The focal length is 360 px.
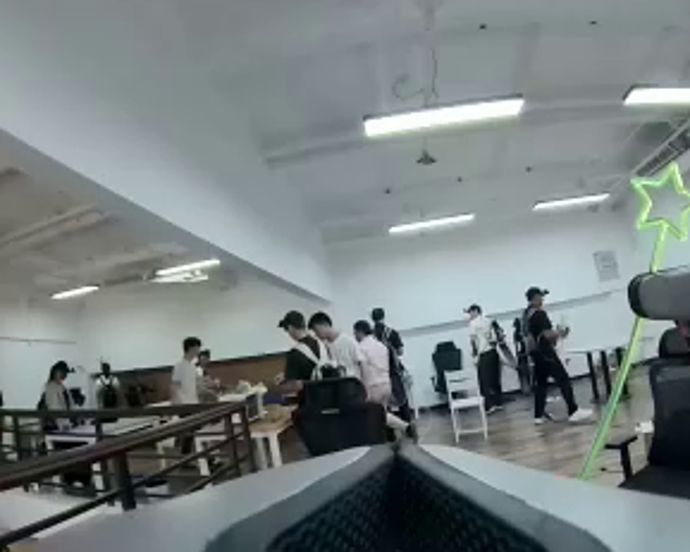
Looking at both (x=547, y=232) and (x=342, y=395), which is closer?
(x=342, y=395)

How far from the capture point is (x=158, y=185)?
193.2 centimetres

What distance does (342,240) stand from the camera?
5.717m

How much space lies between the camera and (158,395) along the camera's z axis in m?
5.866

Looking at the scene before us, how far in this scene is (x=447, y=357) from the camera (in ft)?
17.239

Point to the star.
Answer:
[669,206]

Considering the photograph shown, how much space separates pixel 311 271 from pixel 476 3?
3615 mm

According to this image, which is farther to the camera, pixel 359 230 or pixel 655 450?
pixel 359 230

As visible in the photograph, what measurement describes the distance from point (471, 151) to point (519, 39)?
158.9 centimetres

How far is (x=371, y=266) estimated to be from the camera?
5.672 metres

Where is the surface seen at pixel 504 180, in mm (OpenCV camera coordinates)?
(2240, -1364, 4663)

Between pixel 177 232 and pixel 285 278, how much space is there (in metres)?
1.670

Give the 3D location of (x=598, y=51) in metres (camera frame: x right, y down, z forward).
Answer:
(2.255, -2.082, 2.468)

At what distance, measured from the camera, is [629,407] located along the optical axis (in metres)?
3.058

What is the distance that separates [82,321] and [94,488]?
4.167 m

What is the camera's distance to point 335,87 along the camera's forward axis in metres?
2.918

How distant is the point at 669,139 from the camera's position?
122.76 inches

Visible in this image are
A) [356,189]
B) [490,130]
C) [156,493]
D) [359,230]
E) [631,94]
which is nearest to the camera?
[631,94]
